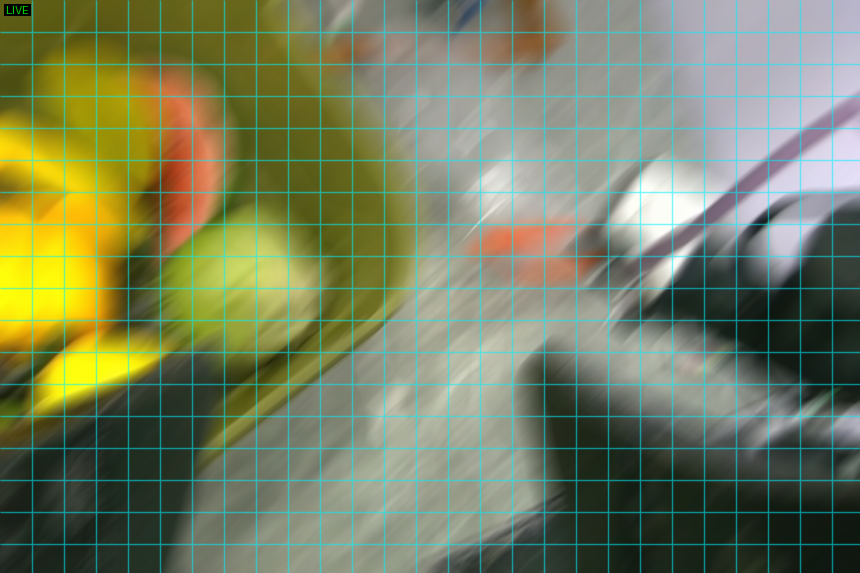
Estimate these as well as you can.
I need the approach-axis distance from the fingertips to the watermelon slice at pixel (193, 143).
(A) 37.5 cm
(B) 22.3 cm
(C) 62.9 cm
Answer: (B)
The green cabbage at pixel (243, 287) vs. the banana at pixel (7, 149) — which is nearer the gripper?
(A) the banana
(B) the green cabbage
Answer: (B)
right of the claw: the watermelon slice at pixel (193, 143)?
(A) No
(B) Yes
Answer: (A)
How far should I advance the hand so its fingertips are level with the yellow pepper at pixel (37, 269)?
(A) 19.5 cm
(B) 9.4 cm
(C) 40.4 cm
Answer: (B)
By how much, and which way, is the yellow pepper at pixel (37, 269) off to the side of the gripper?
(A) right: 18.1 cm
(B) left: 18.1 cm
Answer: (B)
